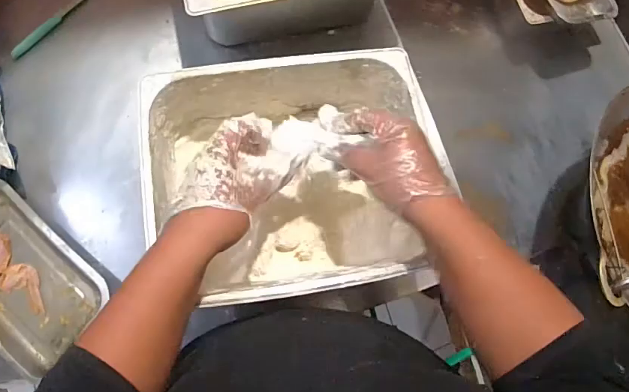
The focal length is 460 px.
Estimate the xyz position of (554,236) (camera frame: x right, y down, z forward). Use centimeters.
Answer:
(50.5, 10.3, 88.9)

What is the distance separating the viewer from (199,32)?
69.0 centimetres

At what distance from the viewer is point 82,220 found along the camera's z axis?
59.5cm

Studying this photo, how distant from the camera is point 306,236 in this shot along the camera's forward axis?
23.51 inches

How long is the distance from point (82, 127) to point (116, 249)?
0.649 ft

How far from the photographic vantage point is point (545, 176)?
944 millimetres

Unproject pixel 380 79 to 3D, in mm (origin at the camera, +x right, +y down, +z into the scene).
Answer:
(83, -144, 559)

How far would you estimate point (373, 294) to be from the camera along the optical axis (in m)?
0.630

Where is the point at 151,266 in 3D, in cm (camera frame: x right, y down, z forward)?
(-13.7, 6.4, 37.6)

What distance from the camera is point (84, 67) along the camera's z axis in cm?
66.9

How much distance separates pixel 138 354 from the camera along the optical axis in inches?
14.11

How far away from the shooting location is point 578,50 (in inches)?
39.03

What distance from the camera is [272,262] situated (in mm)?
584
